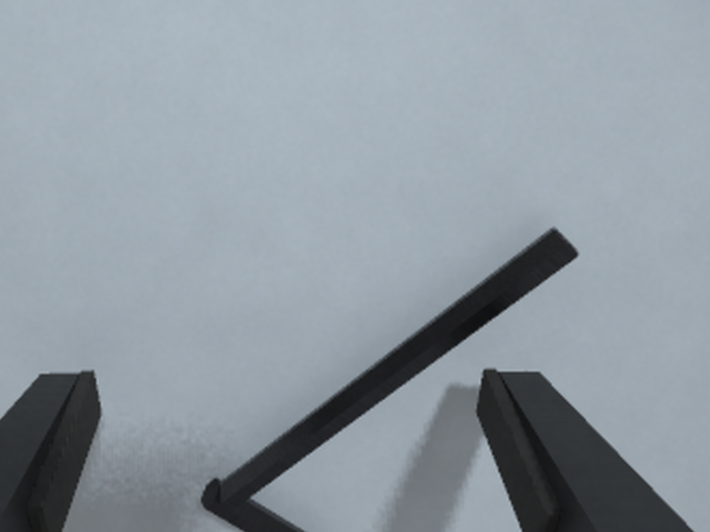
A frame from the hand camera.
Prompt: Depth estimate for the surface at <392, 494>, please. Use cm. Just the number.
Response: 13.2

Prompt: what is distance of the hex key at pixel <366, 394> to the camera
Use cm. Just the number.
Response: 10.8

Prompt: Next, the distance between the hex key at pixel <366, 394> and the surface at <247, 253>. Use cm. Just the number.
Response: 3.2

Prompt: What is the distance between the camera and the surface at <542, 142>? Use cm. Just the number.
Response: 9.1

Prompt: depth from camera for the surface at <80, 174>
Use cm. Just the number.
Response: 8.4

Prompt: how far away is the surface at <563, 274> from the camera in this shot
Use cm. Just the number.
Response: 10.5

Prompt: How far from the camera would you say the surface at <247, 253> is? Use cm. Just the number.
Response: 9.5

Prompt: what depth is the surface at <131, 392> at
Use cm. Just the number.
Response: 10.9

